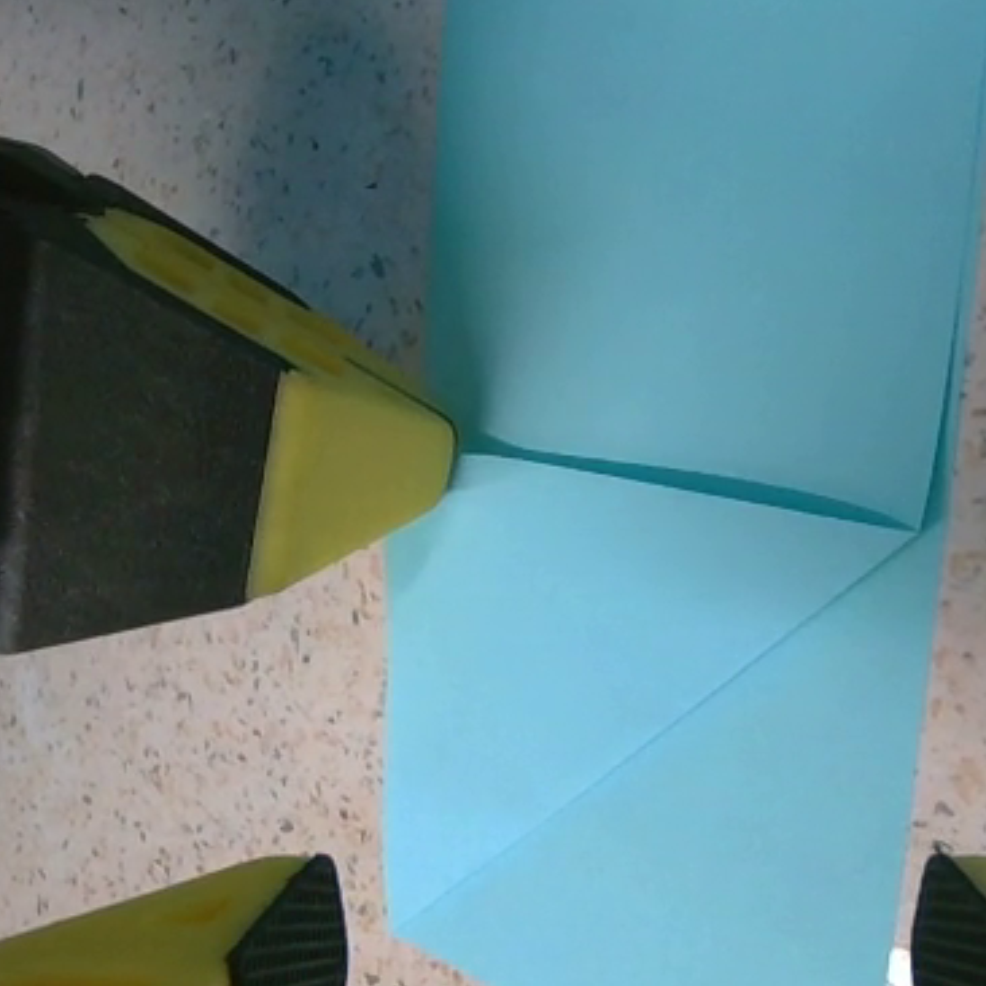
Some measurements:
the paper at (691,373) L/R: right
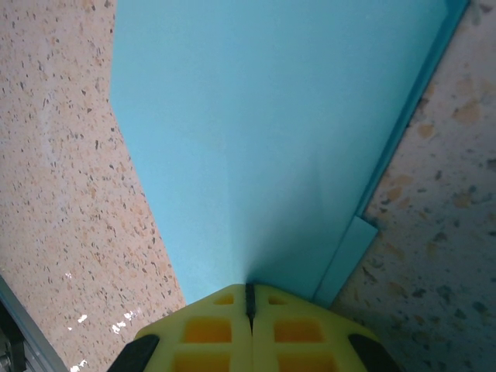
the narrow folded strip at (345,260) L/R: right
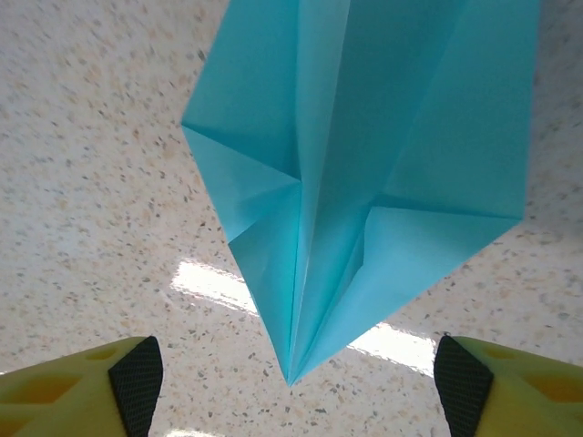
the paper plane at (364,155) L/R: right
